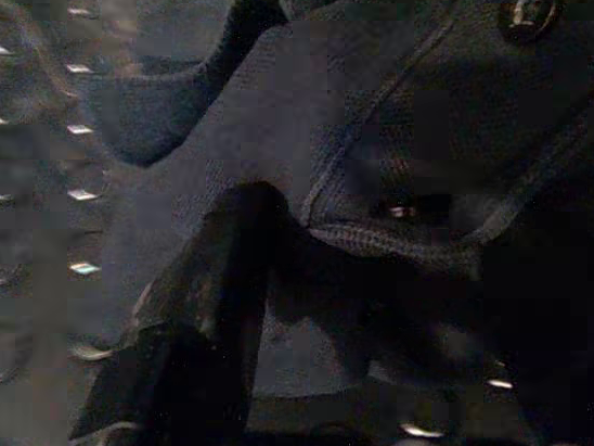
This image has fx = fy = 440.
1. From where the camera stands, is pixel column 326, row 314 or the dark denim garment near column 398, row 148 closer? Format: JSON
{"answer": "dark denim garment near column 398, row 148"}
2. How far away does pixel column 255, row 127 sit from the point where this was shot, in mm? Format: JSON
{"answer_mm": 89}
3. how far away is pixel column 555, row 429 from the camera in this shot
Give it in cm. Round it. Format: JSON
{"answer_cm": 6}
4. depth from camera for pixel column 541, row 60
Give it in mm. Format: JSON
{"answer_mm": 66}
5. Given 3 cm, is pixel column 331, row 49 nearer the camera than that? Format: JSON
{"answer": false}
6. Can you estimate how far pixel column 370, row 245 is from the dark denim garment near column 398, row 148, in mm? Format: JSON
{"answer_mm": 18}
